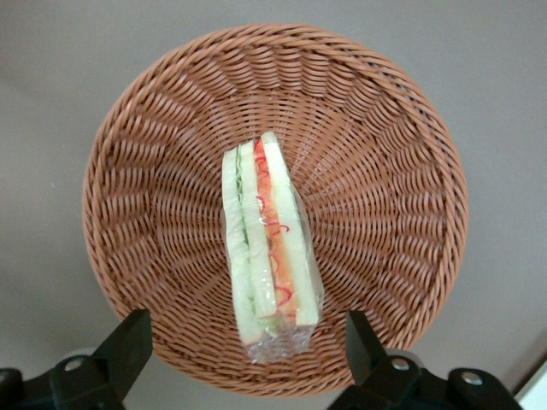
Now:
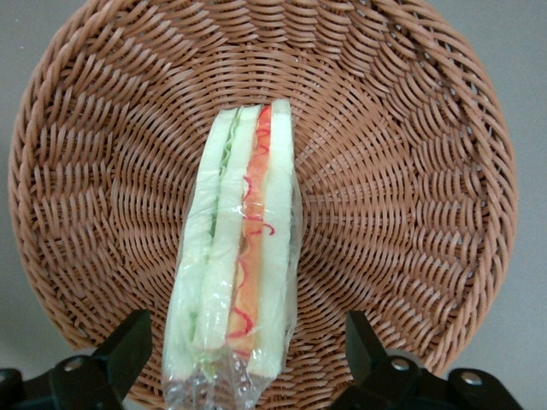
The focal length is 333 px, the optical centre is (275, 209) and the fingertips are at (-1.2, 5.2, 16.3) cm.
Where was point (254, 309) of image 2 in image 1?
[289, 282]
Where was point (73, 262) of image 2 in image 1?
[145, 295]
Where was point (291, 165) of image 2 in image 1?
[287, 179]
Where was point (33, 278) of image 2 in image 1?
[122, 315]
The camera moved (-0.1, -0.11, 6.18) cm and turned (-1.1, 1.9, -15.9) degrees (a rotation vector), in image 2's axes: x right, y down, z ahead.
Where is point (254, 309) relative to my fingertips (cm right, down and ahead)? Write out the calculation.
In image 1: (289, 282)
Lens distortion: small
Without the rotation = (289, 282) rotated by (1.1, -1.9, 15.9) degrees = (258, 275)
Disparity in y = 275 - 309 = -34 px
Pixels from centre = 275 - 209 = 66 px
Depth = (focal length × move down - pixels from centre × move ahead) / disparity = (333 × (-0.11) - 66 × 6.18) / (-34) = (-36.63 - 407.88) / (-34) = -444.51 / (-34) = 13.1 cm
Right of the camera = (x - centre x) × depth / focal length = (254 - 275) × 13.1 / 333 = -0.8 cm
Down from the camera = (y - centre y) × depth / focal length = (309 - 209) × 13.1 / 333 = 3.9 cm
From the fingertips = (right, down, depth) - fingertips = (-0.8, 3.9, 13.1) - (-1.2, 5.2, 16.3) = (0.4, -1.3, -3.2) cm
If I closed now, would that point be between the fingertips? no
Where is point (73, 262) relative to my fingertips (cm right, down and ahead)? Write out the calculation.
In image 1: (145, 295)
Lens distortion: small
Without the rotation = (145, 295) rotated by (1.1, -1.9, 15.9) degrees = (115, 249)
Disparity in x = 115 - 73 = 42 px
Pixels from centre = 115 - 275 = -160 px
Depth = (focal length × move right - pixels from centre × move ahead) / disparity = (333 × (-0.1) - (-160) × 6.18) / 42 = (-33.3 - (-988.8)) / 42 = 955.5 / 42 = 22.8 cm
Right of the camera ≈ -14.0 cm
Down from the camera ≈ 3.7 cm
From the fingertips = (right, down, depth) - fingertips = (-14.0, 3.7, 22.8) - (-1.2, 5.2, 16.3) = (-12.8, -1.5, 6.5) cm
If I closed now, would that point be between the fingertips? no
